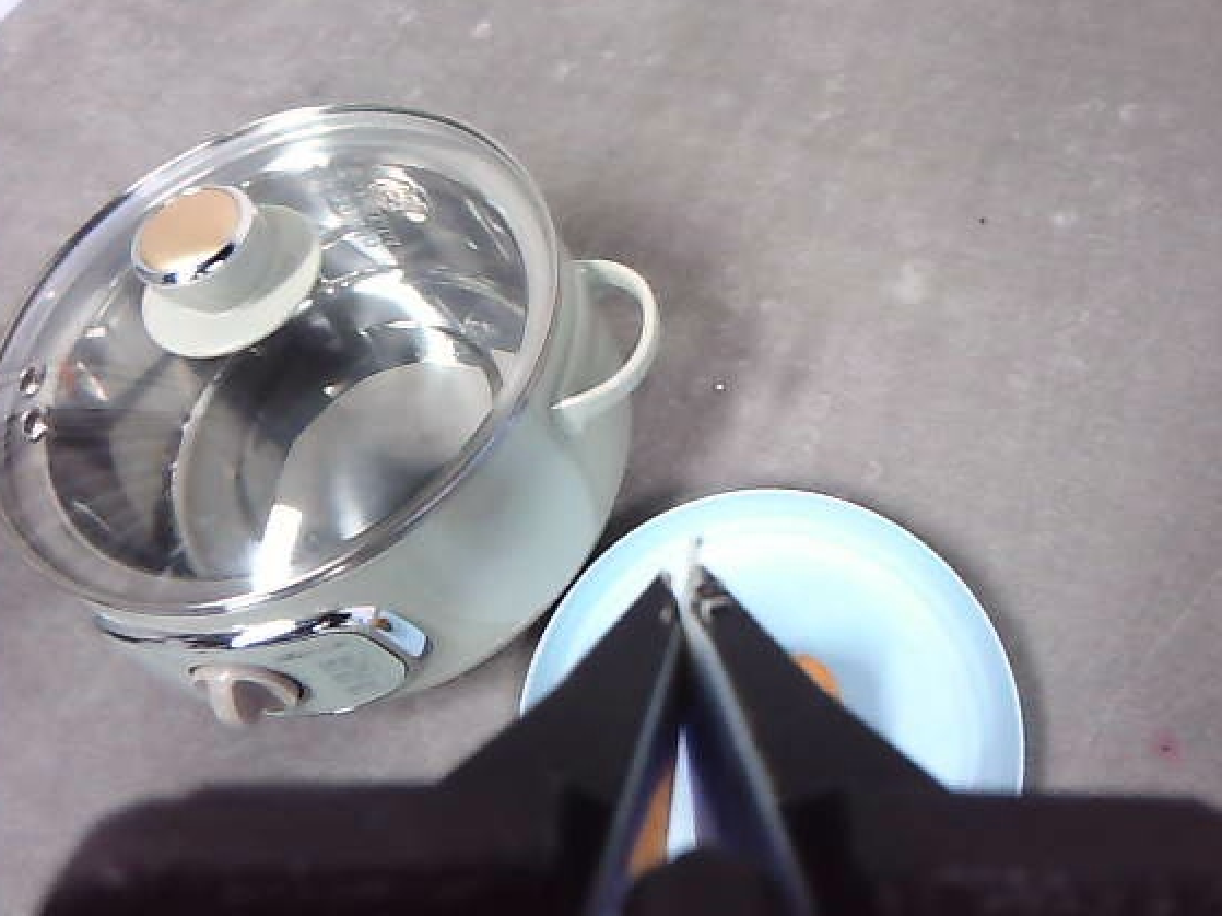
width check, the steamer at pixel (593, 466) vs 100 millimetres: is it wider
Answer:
Yep
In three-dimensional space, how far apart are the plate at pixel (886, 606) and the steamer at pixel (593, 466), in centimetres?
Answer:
14.0 centimetres
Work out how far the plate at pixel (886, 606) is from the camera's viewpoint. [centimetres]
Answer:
42.5 centimetres
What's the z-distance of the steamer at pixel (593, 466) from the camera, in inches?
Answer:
16.3 inches
